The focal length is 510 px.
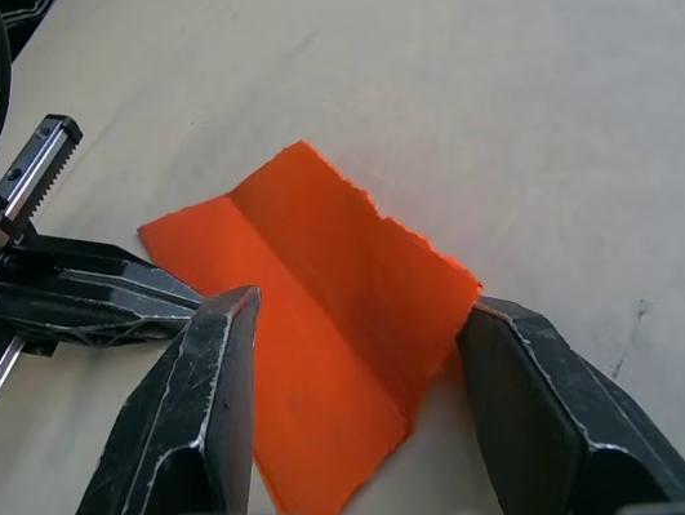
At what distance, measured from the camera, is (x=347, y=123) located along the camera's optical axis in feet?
0.527

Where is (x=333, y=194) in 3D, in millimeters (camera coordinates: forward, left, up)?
(139, 3, 17)

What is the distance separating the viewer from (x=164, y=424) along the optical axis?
0.204ft

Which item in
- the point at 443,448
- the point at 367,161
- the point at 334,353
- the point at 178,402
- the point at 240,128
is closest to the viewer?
the point at 178,402

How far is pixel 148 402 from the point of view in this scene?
0.065 metres

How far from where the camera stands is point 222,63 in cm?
23.0

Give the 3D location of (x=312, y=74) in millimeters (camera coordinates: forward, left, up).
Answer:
(184, 11, 68)

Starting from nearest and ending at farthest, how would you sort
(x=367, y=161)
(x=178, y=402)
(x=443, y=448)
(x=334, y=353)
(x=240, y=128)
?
1. (x=178, y=402)
2. (x=443, y=448)
3. (x=334, y=353)
4. (x=367, y=161)
5. (x=240, y=128)

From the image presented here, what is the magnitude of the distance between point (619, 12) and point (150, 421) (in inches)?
5.29

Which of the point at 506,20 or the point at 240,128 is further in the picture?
the point at 240,128

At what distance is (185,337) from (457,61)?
11.3cm

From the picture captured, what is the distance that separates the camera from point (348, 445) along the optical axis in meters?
0.108

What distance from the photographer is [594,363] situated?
0.312 ft

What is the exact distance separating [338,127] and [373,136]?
0.016 meters

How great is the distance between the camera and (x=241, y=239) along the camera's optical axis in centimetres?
16.1

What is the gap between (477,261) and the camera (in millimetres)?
114

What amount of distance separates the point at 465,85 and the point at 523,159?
0.032 meters

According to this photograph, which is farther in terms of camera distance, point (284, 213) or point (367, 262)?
point (284, 213)

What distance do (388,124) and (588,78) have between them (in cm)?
5.4

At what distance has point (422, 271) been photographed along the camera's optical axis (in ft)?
0.358

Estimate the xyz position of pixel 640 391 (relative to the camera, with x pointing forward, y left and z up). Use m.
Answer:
(0.089, -0.052, -0.023)

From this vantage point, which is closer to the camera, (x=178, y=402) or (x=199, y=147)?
(x=178, y=402)

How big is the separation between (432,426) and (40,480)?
14.3cm
